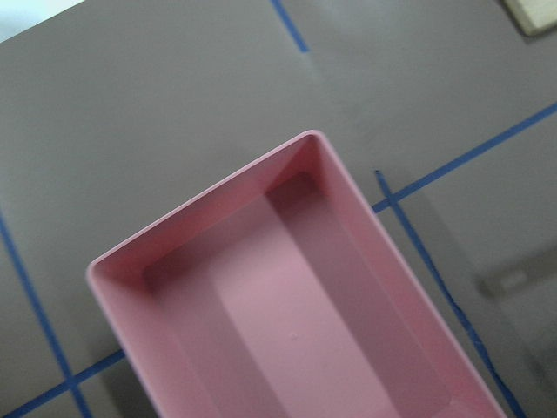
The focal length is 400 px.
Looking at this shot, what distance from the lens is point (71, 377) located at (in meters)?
0.439

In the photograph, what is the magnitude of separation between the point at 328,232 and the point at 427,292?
0.127 m

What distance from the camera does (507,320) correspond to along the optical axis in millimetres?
442

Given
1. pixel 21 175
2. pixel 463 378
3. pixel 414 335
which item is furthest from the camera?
pixel 21 175

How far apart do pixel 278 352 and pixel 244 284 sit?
0.081 m

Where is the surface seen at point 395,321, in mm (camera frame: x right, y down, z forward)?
(126, 120, 439)

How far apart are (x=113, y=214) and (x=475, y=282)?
1.361ft

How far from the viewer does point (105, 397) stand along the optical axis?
43.6 centimetres

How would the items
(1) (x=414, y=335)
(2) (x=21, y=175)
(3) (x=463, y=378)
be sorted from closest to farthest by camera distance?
(3) (x=463, y=378)
(1) (x=414, y=335)
(2) (x=21, y=175)

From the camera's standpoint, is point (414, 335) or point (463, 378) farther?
point (414, 335)

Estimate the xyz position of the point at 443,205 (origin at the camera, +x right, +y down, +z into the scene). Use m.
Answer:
(0.187, -0.006, 0.462)

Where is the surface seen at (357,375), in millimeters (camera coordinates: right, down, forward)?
(84, 175, 432)

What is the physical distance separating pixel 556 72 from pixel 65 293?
628 millimetres

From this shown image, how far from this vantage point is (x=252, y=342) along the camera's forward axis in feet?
1.441

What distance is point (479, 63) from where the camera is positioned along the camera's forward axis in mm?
486

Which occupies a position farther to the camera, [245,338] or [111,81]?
[111,81]

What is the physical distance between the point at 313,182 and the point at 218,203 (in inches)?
4.65

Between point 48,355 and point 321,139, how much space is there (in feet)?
1.231

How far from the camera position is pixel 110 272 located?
38.2 centimetres

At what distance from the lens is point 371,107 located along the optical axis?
480 millimetres

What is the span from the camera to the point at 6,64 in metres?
0.493

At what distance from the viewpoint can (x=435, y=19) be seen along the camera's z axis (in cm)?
49.5

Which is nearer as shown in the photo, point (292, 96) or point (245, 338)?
point (245, 338)
